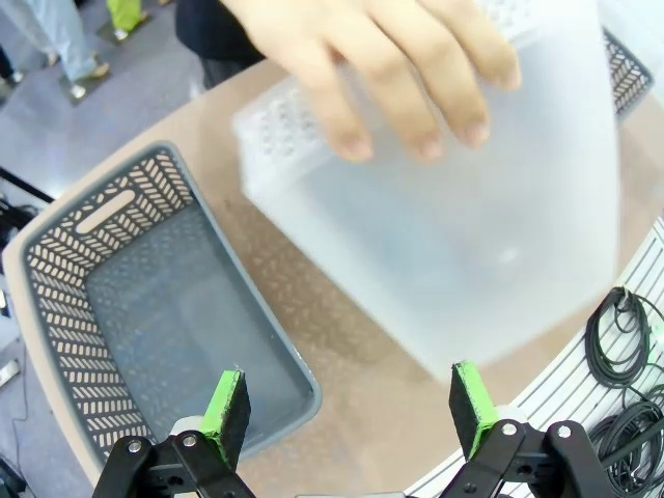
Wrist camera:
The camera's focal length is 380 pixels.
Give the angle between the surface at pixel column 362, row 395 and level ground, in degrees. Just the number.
0
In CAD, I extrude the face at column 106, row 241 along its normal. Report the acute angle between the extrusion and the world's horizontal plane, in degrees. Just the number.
4
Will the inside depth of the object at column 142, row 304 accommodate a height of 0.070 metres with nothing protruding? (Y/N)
Y.
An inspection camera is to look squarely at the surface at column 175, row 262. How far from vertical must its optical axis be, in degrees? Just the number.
2
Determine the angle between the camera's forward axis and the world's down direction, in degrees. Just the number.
17
